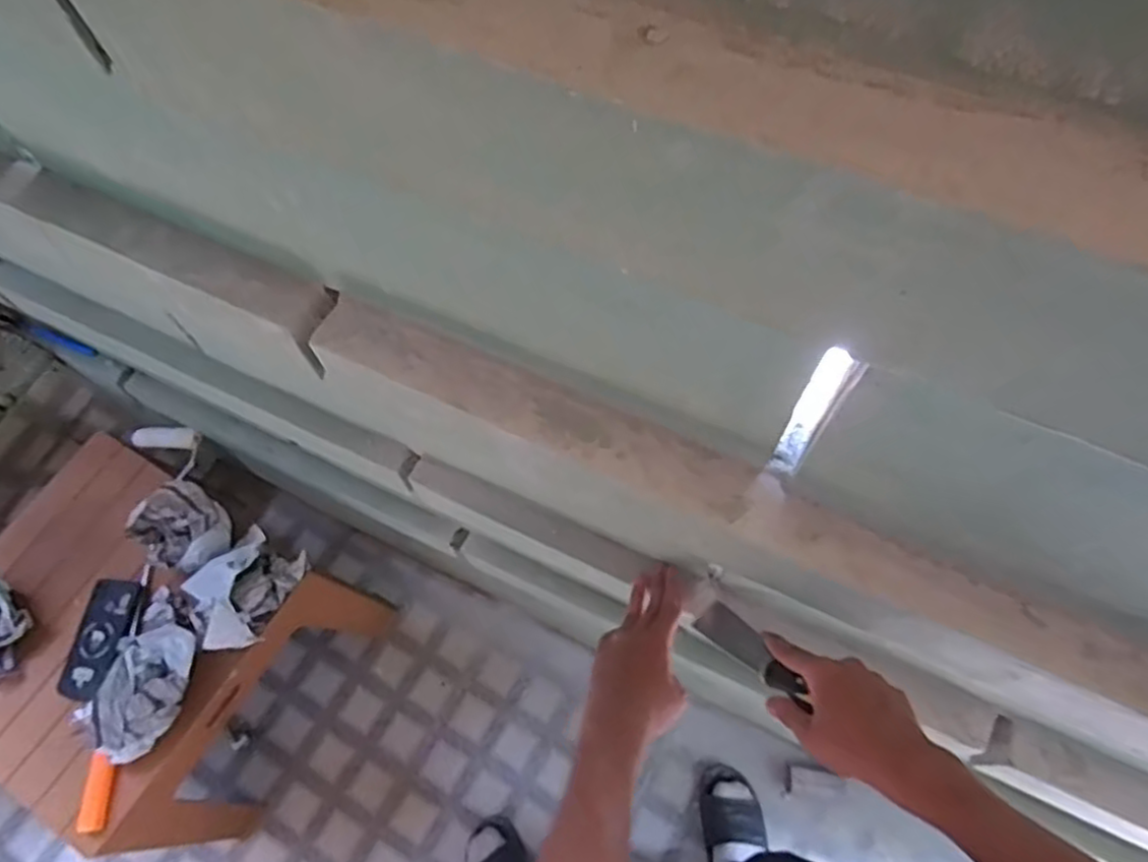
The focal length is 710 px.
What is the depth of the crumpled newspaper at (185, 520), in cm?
103.8
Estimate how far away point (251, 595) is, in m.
0.973
